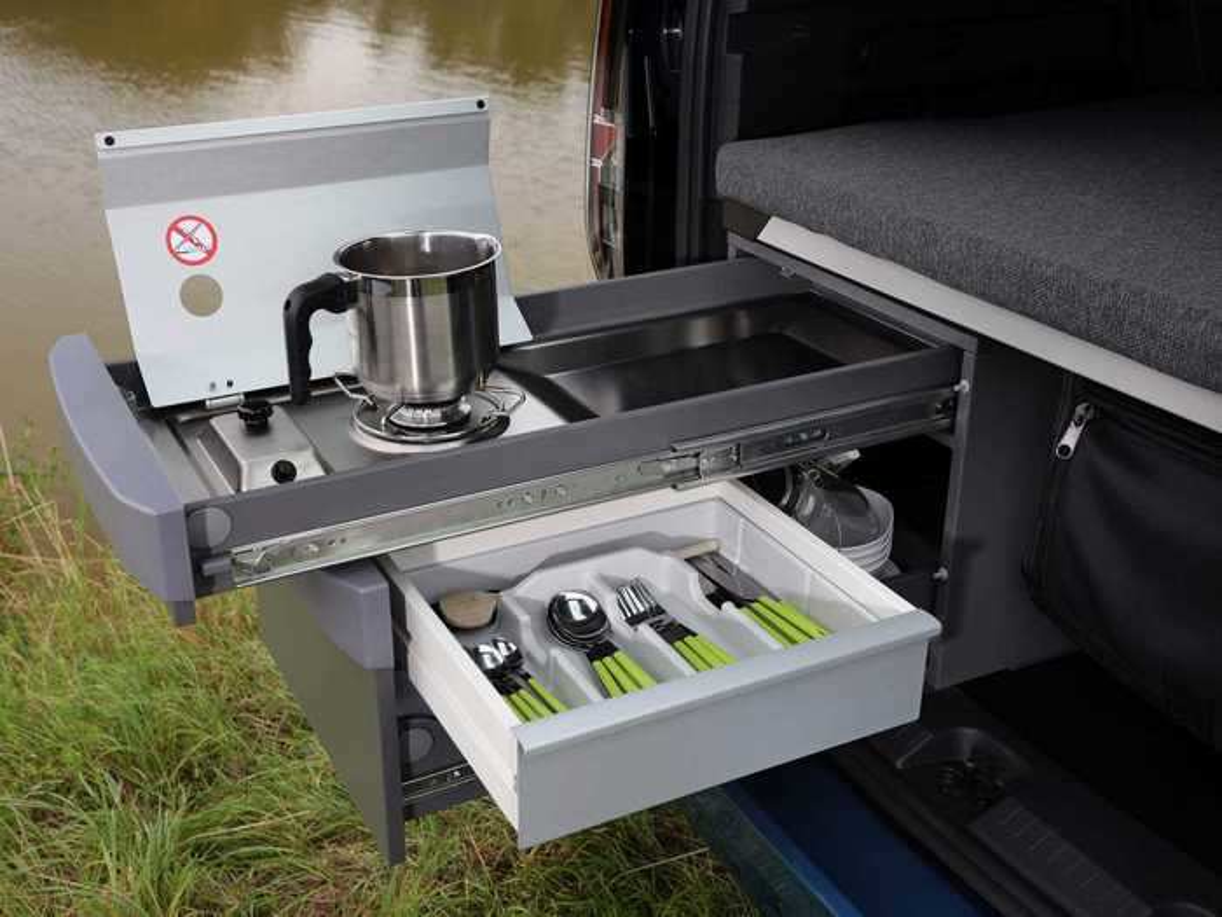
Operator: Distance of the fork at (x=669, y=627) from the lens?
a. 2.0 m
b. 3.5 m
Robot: a
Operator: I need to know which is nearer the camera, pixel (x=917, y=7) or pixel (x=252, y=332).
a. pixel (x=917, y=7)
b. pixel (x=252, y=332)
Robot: b
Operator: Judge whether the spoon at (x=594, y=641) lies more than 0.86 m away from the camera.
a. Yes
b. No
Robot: a
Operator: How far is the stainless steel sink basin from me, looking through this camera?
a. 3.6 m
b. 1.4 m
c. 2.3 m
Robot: c
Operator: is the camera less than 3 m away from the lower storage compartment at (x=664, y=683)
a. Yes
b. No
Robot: a
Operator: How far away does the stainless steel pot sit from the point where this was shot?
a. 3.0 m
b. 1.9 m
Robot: b
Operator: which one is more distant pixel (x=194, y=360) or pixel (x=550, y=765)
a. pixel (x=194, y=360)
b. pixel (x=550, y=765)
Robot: a
